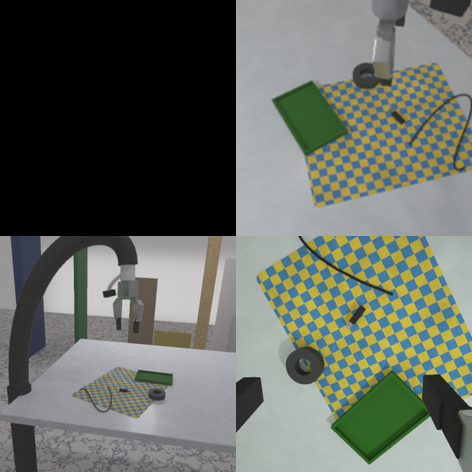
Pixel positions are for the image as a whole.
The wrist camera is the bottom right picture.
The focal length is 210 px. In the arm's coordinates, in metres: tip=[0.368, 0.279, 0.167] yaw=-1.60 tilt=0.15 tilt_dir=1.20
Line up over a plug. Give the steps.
Plug: at (355, 317)
Going straight down, the gripper lands at: (376, 329)
Offset right in the picture ≈ -0.036 m
Offset up in the picture ≈ 0.022 m
Picture right, in the arm's axes = (cos(yaw), sin(yaw)) = (cos(-1.60), sin(-1.60)) = (-0.029, -1.000)
Picture up, in the arm's axes = (-sin(yaw), cos(yaw)) = (1.000, -0.029)
Move = offset right * picture right + offset up * picture up = -0.036 * (-0.029, -1.000) + 0.022 * (1.000, -0.029) = (0.023, 0.035) m
New position = tip + move = (0.368, 0.279) + (0.023, 0.035) = (0.391, 0.314) m
Length of the move = sqrt(0.023^2 + 0.035^2) = 0.042 m
Lined up before moving (within 0.02 m)? 0.042 >= 0.02, so no
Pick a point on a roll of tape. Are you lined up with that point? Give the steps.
Roll of tape: at (298, 371)
Going straight down, the gripper lands at: (376, 329)
Offset right in the picture ≈ -0.143 m
Offset up in the picture ≈ -0.076 m
Picture right, in the arm's axes = (cos(yaw), sin(yaw)) = (cos(-1.60), sin(-1.60)) = (-0.029, -1.000)
Picture up, in the arm's axes = (-sin(yaw), cos(yaw)) = (1.000, -0.029)
Move = offset right * picture right + offset up * picture up = -0.143 * (-0.029, -1.000) + (-0.076) * (1.000, -0.029) = (-0.072, 0.145) m
New position = tip + move = (0.368, 0.279) + (-0.072, 0.145) = (0.296, 0.424) m
Length of the move = sqrt((-0.072)^2 + 0.145^2) = 0.162 m
Lined up (within 0.02 m)? 0.162 >= 0.02, so no
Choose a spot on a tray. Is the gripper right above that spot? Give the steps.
Tray: at (381, 418)
Going straight down, the gripper lands at: (376, 329)
Offset right in the picture ≈ 0.008 m
Offset up in the picture ≈ -0.167 m
Picture right, in the arm's axes = (cos(yaw), sin(yaw)) = (cos(-1.60), sin(-1.60)) = (-0.029, -1.000)
Picture up, in the arm's axes = (-sin(yaw), cos(yaw)) = (1.000, -0.029)
Move = offset right * picture right + offset up * picture up = 0.008 * (-0.029, -1.000) + (-0.167) * (1.000, -0.029) = (-0.167, -0.003) m
New position = tip + move = (0.368, 0.279) + (-0.167, -0.003) = (0.201, 0.276) m
Length of the move = sqrt((-0.167)^2 + (-0.003)^2) = 0.167 m
Lined up (within 0.02 m)? 0.167 >= 0.02, so no
